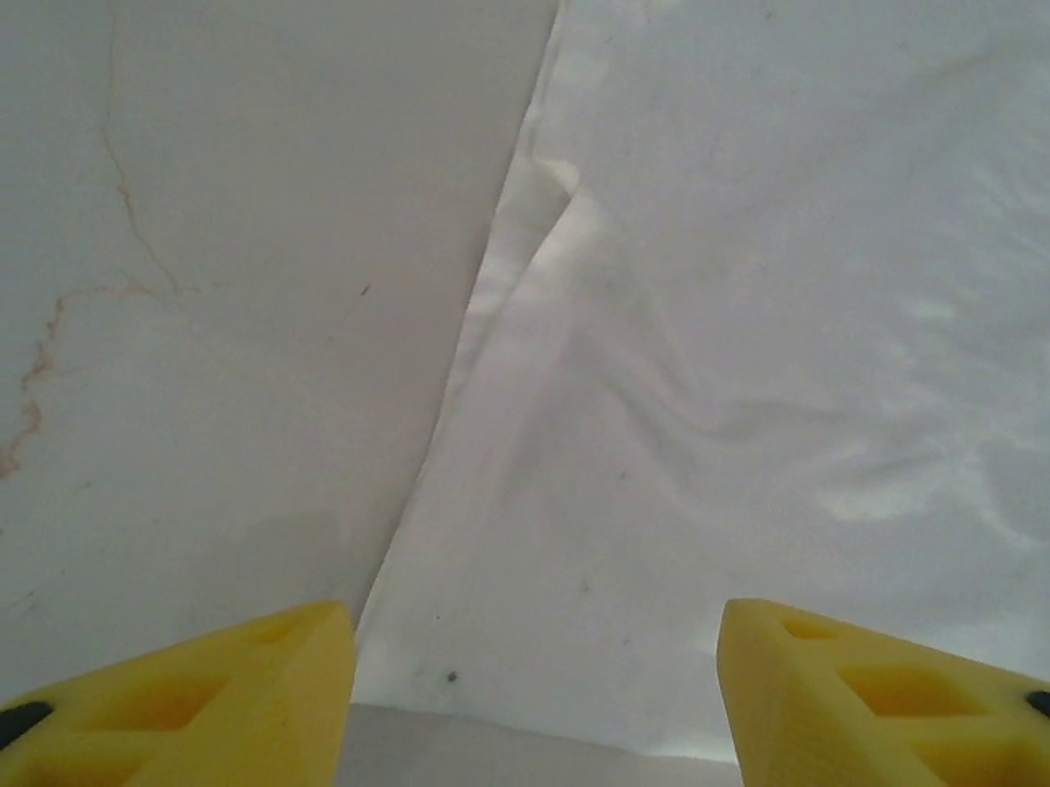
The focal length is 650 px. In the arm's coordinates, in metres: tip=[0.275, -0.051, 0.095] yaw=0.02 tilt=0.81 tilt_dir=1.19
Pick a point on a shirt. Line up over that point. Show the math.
Shirt: at (739, 328)
Spot straight below the gripper: (419, 610)
Gap right in the image ≈ 0.107 m
Gap up in the image ≈ 0.091 m
Image right, in the arm's axes = (cos(yaw), sin(yaw)) = (cos(0.02), sin(0.02)) = (1.000, 0.020)
Image up, in the arm's axes = (-sin(yaw), cos(yaw)) = (-0.020, 1.000)
Move = gap right · image right + gap up · image up = 0.107 · (1.000, 0.020) + 0.091 · (-0.020, 1.000) = (0.105, 0.093) m
New position = tip + move = (0.275, -0.051) + (0.105, 0.093) = (0.380, 0.042) m
Distance to move = √(0.105² + 0.093²) = 0.140 m
Lined up to begin with (within 0.02 m)? 0.140 ≥ 0.02, so no
